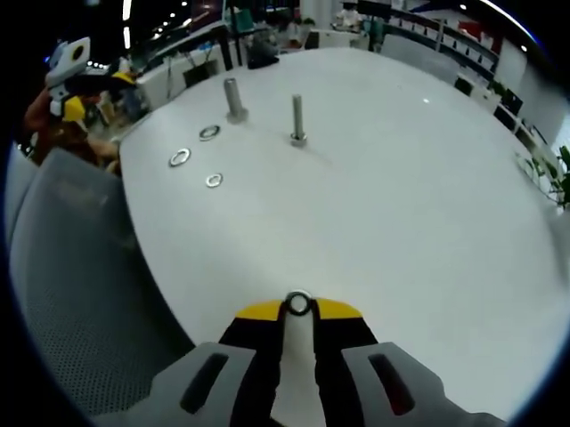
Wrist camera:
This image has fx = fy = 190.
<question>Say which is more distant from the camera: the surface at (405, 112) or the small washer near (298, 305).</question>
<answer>the surface at (405, 112)</answer>
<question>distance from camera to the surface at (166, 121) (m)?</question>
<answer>about 0.306 metres</answer>
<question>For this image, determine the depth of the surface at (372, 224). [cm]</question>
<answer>about 15.7 centimetres</answer>
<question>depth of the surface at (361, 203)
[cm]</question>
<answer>about 16.8 centimetres</answer>
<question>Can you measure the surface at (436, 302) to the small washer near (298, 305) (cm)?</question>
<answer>about 12.0 centimetres</answer>
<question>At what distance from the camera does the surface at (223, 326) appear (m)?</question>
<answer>about 0.120 metres</answer>
